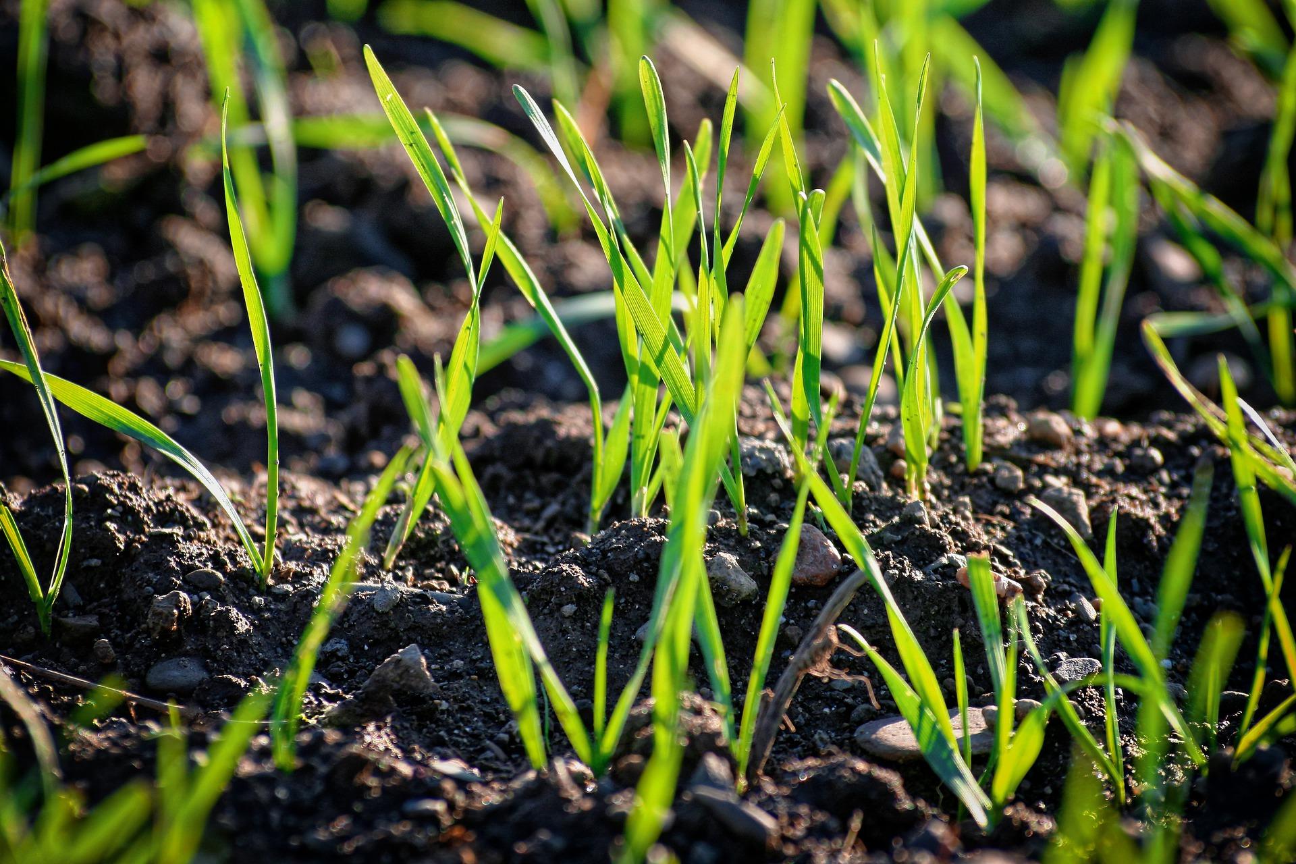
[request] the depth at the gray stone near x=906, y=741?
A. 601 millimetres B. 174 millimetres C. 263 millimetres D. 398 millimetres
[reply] C
